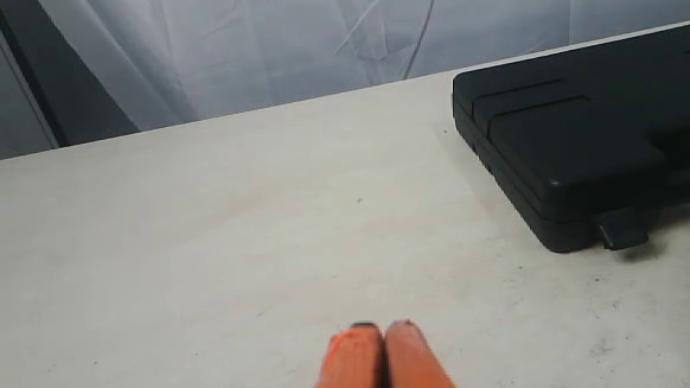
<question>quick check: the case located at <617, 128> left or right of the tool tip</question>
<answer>right</answer>
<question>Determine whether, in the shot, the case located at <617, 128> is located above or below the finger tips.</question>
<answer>above</answer>
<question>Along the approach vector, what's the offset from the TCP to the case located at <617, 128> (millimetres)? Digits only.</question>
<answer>298</answer>
